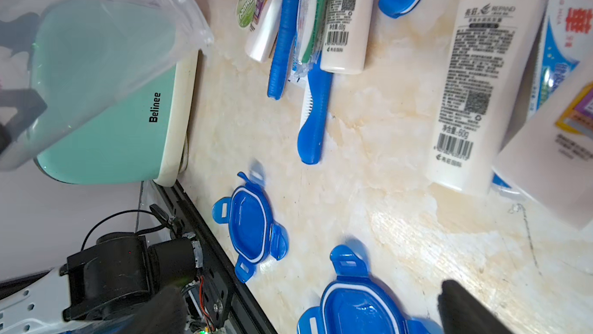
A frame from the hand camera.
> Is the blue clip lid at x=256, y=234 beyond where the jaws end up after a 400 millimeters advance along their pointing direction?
no
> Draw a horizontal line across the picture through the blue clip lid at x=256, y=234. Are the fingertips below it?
yes
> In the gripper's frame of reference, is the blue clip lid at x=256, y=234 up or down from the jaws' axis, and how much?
down: 162 millimeters
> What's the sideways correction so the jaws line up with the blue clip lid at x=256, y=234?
left: 66 millimeters
